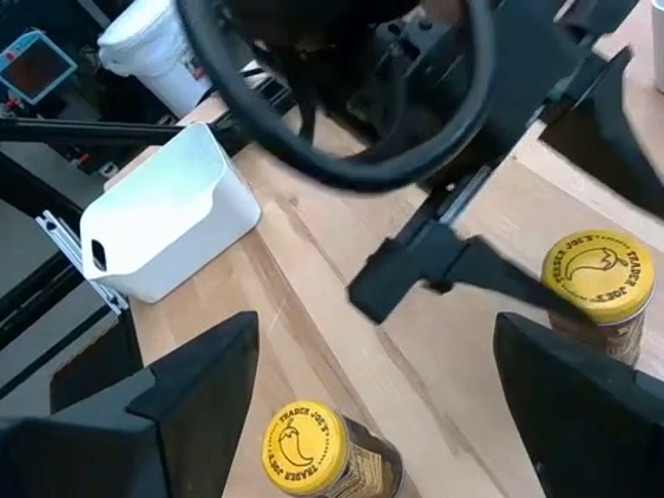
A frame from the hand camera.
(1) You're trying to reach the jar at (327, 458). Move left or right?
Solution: From what I can see, left.
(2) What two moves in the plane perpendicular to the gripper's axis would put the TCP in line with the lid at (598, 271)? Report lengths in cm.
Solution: It's 11.9 cm to the right and 3.0 cm down in the gripper's frame.
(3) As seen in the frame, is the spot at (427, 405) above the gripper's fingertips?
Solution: No.
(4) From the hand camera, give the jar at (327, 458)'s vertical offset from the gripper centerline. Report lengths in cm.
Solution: 12.6 cm down in the wrist view.
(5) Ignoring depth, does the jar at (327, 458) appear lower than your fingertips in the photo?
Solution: Yes.
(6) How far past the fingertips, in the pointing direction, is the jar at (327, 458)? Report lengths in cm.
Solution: Roughly 8.3 cm.
